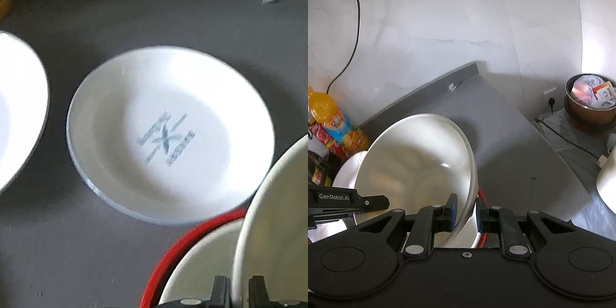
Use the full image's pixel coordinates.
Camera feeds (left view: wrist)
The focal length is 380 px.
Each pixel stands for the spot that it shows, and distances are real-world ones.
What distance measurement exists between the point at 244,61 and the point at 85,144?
0.203 meters

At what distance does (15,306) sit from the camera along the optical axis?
25.0 cm

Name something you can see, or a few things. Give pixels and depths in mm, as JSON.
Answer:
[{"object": "red-rimmed bowl", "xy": [158, 274], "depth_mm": 195}, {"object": "grey counter", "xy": [153, 2], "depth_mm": 429}]

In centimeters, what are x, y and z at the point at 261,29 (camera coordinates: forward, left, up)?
(43.0, -12.3, 15.3)

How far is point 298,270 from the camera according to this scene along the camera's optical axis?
16.9 centimetres

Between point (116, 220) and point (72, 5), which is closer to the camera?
point (116, 220)

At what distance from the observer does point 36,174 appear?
304 mm

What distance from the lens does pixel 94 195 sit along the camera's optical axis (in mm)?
300

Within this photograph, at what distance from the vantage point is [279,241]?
16.1 centimetres

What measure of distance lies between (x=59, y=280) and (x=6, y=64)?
198 mm

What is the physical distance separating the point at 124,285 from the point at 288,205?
0.157 meters

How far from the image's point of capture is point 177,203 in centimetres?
29.5

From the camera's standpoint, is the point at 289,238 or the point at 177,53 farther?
the point at 177,53

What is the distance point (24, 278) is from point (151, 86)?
198 mm

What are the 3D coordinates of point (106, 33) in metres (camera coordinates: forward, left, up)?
(0.393, 0.055, 0.129)

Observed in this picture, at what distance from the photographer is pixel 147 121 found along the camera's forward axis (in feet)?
1.097

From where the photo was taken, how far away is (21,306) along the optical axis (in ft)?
0.821

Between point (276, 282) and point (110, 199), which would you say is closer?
point (276, 282)
